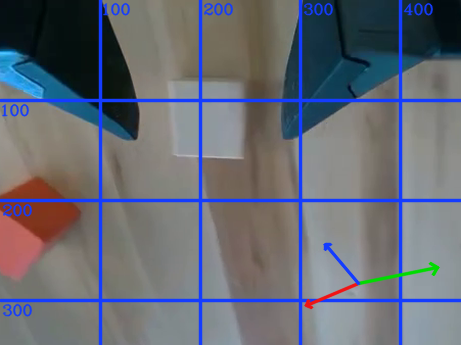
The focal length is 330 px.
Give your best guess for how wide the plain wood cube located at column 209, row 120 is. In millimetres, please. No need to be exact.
About 30 mm, judging by the image.
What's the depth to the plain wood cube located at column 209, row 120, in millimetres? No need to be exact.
The depth is 133 mm.
